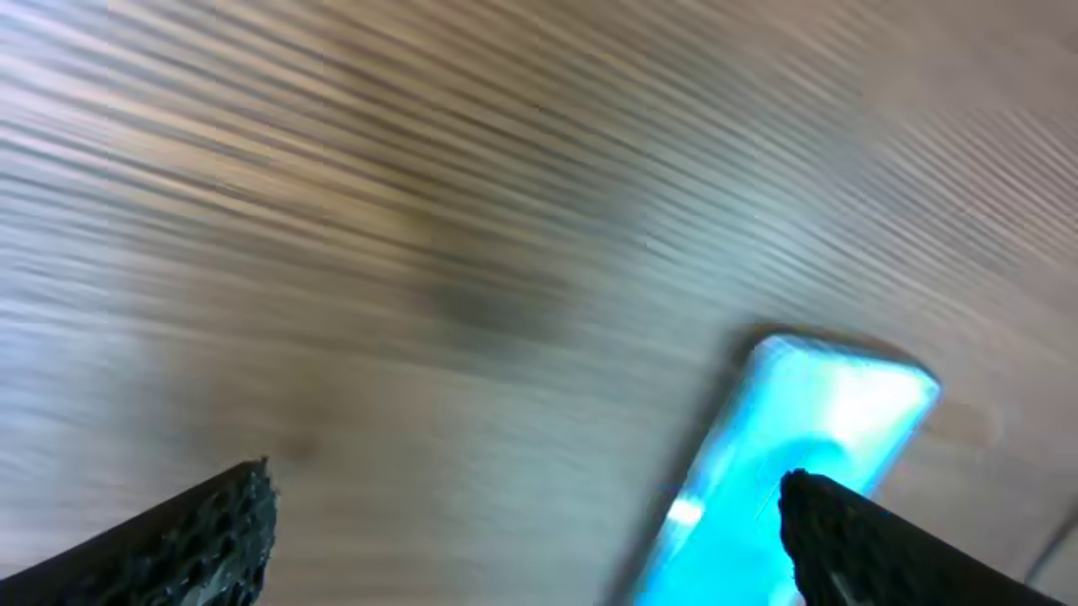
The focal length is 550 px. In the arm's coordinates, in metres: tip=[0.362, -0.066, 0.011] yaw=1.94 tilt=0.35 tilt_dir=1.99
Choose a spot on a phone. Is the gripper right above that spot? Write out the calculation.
Phone: at (832, 401)
Going straight down, the gripper lands at: (494, 413)
Gap right in the image ≈ 0.091 m
Gap up in the image ≈ -0.013 m, after correcting for the viewing angle (in raw pixels, the point is above the landing spot)
Image right, in the arm's axes = (cos(yaw), sin(yaw)) = (cos(1.94), sin(1.94)) = (-0.361, 0.933)
Image up, in the arm's axes = (-sin(yaw), cos(yaw)) = (-0.933, -0.361)
Move = gap right * image right + gap up * image up = 0.091 * (-0.361, 0.933) + (-0.013) * (-0.933, -0.361) = (-0.021, 0.090) m
New position = tip + move = (0.362, -0.066) + (-0.021, 0.090) = (0.341, 0.024) m
Distance to move = sqrt((-0.021)^2 + 0.090^2) = 0.092 m
Lined up (within 0.02 m)? 0.092 >= 0.02, so no
